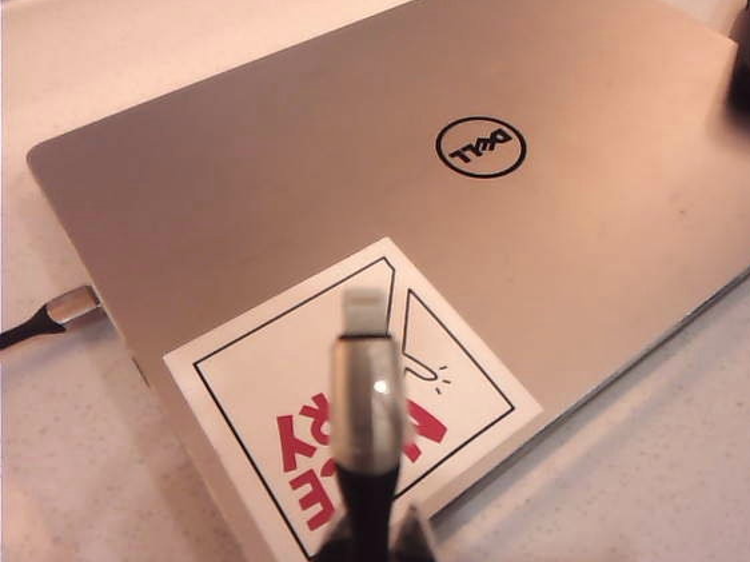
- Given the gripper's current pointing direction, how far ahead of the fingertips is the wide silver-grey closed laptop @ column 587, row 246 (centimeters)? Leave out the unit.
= 15.1
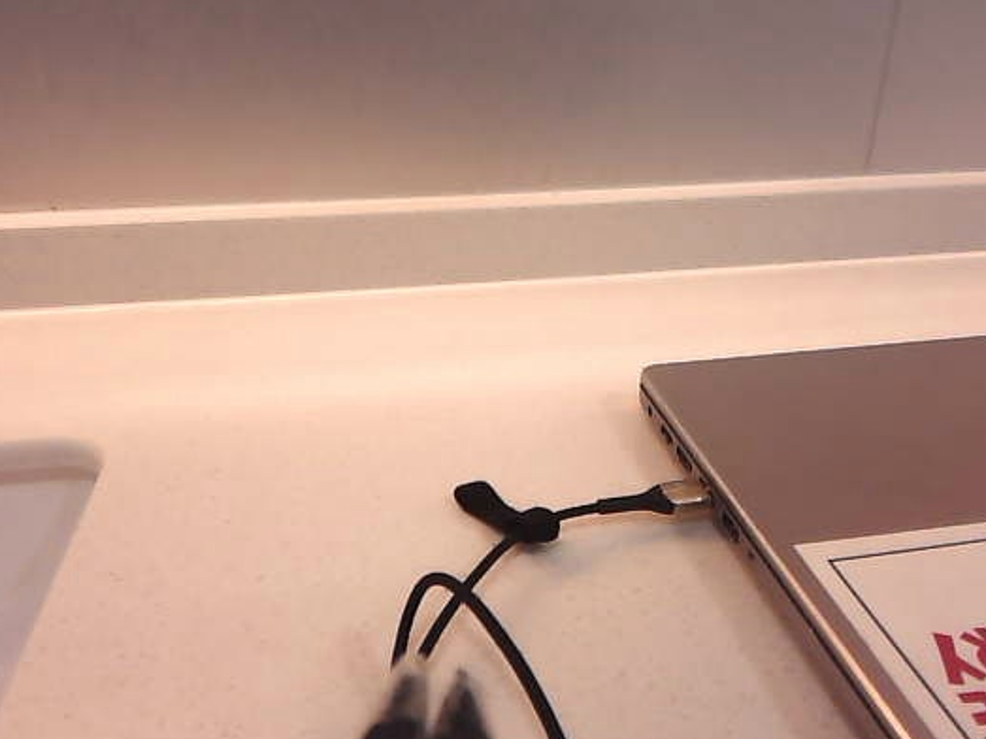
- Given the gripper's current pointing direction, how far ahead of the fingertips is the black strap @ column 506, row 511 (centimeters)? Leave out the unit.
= 17.7
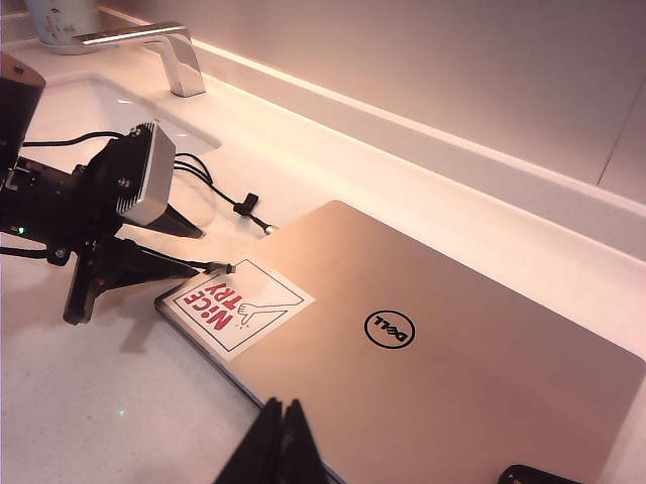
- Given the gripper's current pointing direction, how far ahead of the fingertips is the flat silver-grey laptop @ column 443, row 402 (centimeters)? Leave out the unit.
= 14.9
